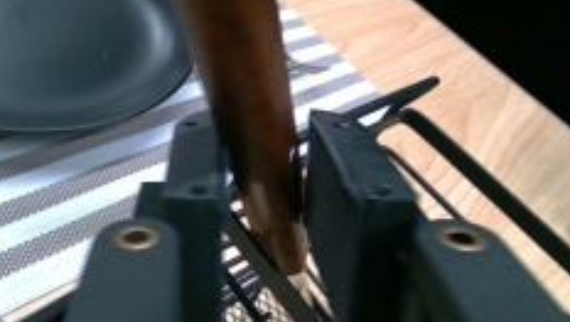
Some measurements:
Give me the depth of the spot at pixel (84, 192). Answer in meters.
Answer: 0.249 meters
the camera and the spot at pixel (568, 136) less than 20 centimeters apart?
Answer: Nope
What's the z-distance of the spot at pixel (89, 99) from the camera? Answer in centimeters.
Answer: 27.8 centimeters
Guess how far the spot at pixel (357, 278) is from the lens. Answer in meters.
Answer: 0.080 meters
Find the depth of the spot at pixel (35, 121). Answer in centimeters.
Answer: 24.8 centimeters
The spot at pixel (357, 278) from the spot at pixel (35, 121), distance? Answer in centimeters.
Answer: 21.8 centimeters
